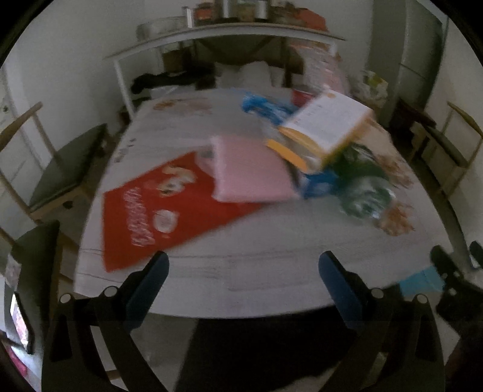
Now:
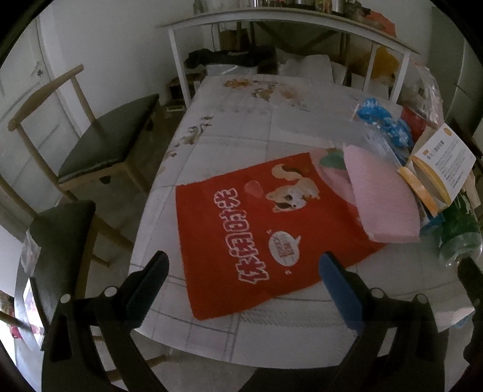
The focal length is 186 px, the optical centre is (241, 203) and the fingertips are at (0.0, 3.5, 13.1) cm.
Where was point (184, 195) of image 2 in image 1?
[108, 198]
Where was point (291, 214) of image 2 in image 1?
[172, 197]
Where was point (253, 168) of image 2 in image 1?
[152, 170]
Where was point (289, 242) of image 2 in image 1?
[168, 216]
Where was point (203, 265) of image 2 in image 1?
[113, 239]
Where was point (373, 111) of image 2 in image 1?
[250, 102]
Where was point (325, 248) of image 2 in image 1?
[195, 216]
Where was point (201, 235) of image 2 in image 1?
[115, 220]
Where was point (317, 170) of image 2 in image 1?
[198, 163]
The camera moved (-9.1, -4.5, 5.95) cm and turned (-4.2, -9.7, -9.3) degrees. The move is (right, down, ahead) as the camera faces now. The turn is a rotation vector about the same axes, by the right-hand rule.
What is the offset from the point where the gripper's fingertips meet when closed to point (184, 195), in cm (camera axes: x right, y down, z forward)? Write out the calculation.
Same point in image 1: (108, 198)
Lens distortion: too large to triangulate
Depth by eye ≈ 18.9 cm
Right of the camera ≈ -6.1 cm
Down from the camera ≈ -0.8 cm
Offset = (right, down, depth) - fingertips = (-6.1, -0.8, 18.9) - (0.0, 3.5, 13.1) = (-6.1, -4.3, 5.8) cm
Would the fingertips close on that exact spot? no
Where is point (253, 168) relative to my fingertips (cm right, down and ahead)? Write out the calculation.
Same point in image 1: (152, 170)
Lens distortion: too large to triangulate
Depth by eye ≈ 20.1 cm
Right of the camera = (x - centre x) * depth / focal length = (253 - 241) * 20.1 / 186 = 1.3 cm
Down from the camera = (y - centre y) * depth / focal length = (168 - 203) * 20.1 / 186 = -3.8 cm
Offset = (right, down, depth) - fingertips = (1.3, -3.8, 20.1) - (0.0, 3.5, 13.1) = (1.3, -7.3, 7.0) cm
Would the fingertips close on that exact spot? no
